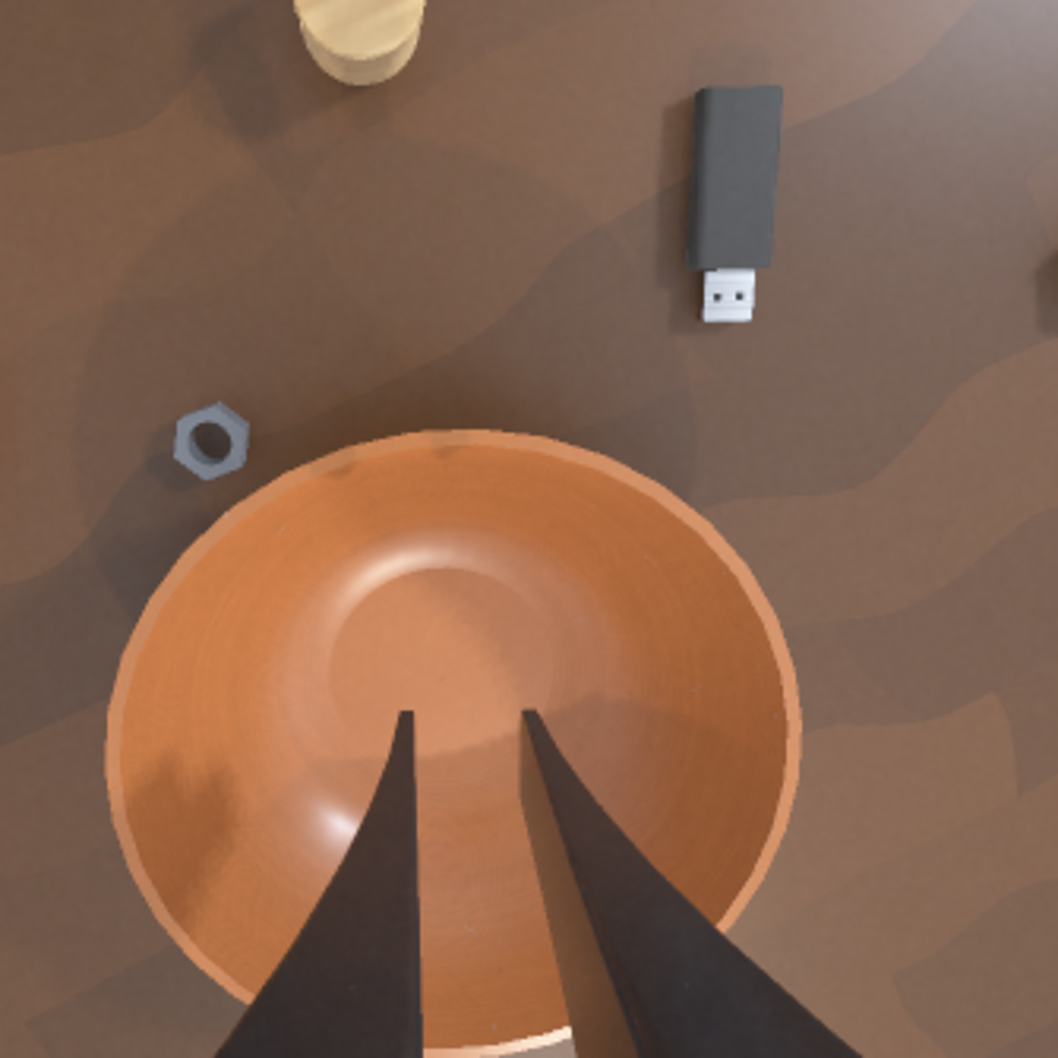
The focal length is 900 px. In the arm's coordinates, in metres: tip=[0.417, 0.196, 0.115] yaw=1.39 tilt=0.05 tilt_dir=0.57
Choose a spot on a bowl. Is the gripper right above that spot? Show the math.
Bowl: at (462, 642)
Where the gripper would land: (438, 601)
Offset right in the picture ≈ 0.006 m
Offset up in the picture ≈ -0.011 m
Picture right, in the arm's axes = (cos(yaw), sin(yaw)) = (cos(1.39), sin(1.39)) = (0.180, 0.984)
Picture up, in the arm's axes = (-sin(yaw), cos(yaw)) = (-0.984, 0.180)
Move = offset right × picture right + offset up × picture up = 0.006 × (0.180, 0.984) + (-0.011) × (-0.984, 0.180) = (0.012, 0.004) m
New position = tip + move = (0.417, 0.196) + (0.012, 0.004) = (0.429, 0.200) m
Distance to move = √(0.012² + 0.004²) = 0.013 m
Lined up (within 0.02 m)? 0.013 < 0.02, so yes
